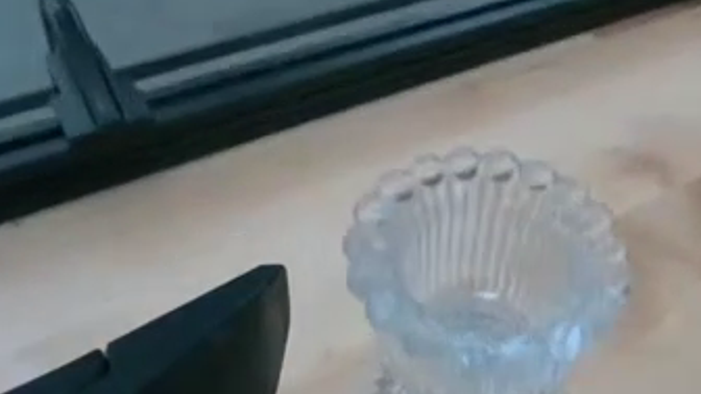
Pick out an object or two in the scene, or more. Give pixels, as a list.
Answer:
- clear ribbed glass cup (478, 322)

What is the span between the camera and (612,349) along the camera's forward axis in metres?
0.19

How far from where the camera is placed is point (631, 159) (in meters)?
0.25

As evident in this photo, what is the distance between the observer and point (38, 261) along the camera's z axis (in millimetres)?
217

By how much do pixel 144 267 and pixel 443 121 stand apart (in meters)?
0.12

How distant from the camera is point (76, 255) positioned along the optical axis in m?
0.22

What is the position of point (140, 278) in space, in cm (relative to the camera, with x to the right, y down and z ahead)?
(-6.1, 2.4, 21.1)

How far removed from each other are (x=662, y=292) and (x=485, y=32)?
0.14 meters

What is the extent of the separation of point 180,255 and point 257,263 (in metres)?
0.02

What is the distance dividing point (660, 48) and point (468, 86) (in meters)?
0.11

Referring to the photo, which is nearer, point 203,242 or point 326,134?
point 203,242

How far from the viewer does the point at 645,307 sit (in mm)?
200

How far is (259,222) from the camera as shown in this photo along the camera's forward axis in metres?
0.23

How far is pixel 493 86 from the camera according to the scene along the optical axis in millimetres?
289

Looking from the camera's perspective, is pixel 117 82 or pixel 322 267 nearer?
pixel 322 267

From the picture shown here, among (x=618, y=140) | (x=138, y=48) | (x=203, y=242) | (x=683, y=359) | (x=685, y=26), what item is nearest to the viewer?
(x=683, y=359)

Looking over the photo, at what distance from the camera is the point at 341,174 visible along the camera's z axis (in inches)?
9.72

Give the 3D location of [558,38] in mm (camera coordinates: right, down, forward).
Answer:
(101, -77, 317)
